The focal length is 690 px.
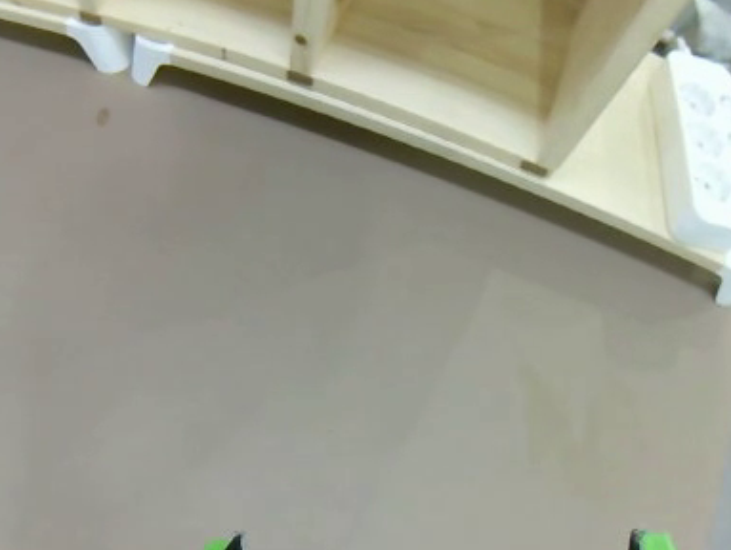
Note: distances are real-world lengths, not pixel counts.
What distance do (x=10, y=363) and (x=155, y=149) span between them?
0.21 m

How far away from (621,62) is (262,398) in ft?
1.08

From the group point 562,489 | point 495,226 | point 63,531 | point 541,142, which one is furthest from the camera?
point 495,226

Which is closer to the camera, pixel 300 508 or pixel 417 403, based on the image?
pixel 300 508

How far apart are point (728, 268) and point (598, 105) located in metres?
0.20

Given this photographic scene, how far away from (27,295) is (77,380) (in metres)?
0.08

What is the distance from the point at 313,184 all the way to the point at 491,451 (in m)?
0.25

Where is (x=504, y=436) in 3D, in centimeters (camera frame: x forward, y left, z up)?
(50.1, -10.4, -12.0)

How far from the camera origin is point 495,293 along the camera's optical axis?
0.54 metres

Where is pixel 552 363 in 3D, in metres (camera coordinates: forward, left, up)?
(0.528, -0.147, -0.068)

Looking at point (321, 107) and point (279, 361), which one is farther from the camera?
point (321, 107)

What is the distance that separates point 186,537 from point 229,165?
0.951 ft

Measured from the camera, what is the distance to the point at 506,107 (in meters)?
0.53

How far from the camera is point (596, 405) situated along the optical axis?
520 millimetres

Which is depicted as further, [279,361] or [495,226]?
[495,226]

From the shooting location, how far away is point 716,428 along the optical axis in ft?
1.73

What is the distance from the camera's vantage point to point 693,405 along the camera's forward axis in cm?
53.2

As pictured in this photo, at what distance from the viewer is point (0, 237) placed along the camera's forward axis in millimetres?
506

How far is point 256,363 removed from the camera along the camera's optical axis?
497 millimetres

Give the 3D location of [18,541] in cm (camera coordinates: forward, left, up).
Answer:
(42.4, 25.0, -17.9)

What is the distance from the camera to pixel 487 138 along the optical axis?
1.712 feet

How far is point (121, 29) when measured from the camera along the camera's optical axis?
52.7cm

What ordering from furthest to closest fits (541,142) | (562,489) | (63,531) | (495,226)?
(495,226) → (541,142) → (562,489) → (63,531)
